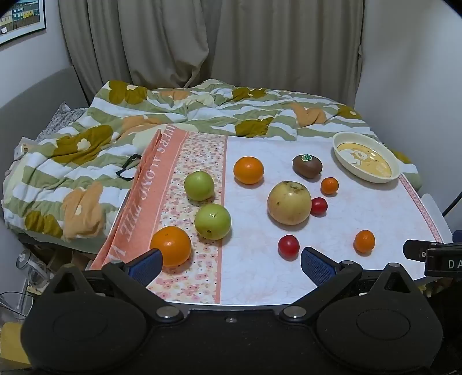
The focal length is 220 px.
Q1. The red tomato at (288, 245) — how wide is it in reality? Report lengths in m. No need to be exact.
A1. 0.03

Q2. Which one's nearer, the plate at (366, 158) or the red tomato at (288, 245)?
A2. red tomato

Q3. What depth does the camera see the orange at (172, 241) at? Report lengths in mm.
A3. 275

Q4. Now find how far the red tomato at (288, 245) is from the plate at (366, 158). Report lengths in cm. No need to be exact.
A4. 37

